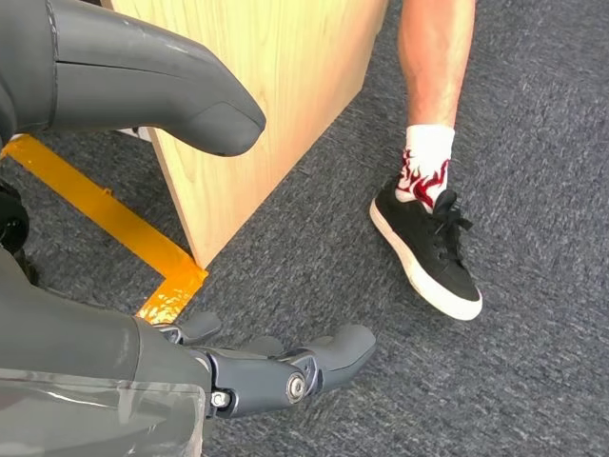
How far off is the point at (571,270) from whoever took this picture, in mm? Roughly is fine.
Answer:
829 mm.
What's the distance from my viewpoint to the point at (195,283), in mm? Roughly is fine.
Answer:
730 mm.
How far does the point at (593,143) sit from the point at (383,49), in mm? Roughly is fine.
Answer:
527 mm.
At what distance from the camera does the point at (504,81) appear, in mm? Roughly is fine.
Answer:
1058 mm.
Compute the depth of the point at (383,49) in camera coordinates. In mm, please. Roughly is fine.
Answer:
1066 mm.
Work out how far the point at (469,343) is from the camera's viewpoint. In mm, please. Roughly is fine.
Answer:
740 mm.
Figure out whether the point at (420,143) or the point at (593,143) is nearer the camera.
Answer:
The point at (420,143).
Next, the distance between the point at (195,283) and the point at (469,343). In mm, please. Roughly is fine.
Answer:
495 mm.
